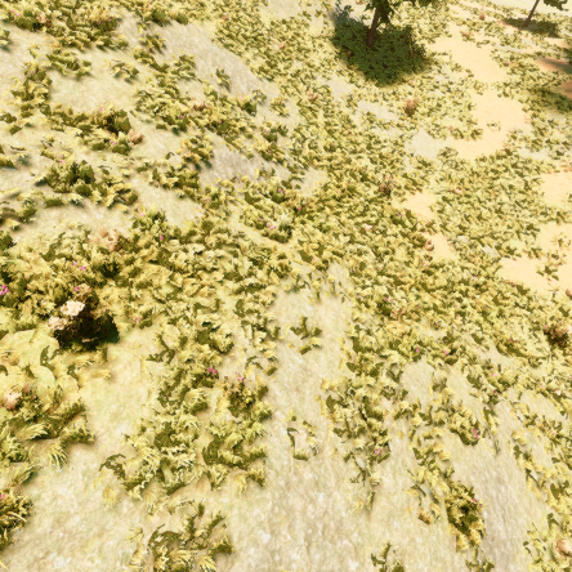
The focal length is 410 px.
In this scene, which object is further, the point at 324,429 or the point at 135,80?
the point at 135,80

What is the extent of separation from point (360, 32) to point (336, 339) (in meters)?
19.6

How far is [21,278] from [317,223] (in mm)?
6765

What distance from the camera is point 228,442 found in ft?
18.1

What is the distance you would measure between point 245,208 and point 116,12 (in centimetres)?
635

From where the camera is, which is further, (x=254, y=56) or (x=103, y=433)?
(x=254, y=56)

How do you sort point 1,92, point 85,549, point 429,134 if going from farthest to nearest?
point 429,134, point 1,92, point 85,549

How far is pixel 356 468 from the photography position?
258 inches

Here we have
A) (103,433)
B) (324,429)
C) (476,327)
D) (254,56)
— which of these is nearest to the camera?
(103,433)

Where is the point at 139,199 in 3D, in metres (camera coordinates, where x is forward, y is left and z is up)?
(7.93, 2.76, 1.69)

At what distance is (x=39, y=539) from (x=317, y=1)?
23842 millimetres

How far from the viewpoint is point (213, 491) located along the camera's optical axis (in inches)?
207

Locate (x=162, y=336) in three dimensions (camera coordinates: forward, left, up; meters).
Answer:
(6.14, 1.75, -0.70)

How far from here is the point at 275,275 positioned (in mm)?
8054

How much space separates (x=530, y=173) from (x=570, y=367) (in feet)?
27.0

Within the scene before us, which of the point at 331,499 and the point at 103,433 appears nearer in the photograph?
the point at 103,433

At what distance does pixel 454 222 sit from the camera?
14.8 metres

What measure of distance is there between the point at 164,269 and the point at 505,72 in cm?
2081

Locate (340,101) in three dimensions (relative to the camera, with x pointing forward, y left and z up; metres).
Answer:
(17.10, -2.40, 8.03)

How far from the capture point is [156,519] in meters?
4.89

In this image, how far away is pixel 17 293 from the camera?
5.49m

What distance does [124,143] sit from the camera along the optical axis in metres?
8.32

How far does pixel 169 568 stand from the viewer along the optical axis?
4.81 m
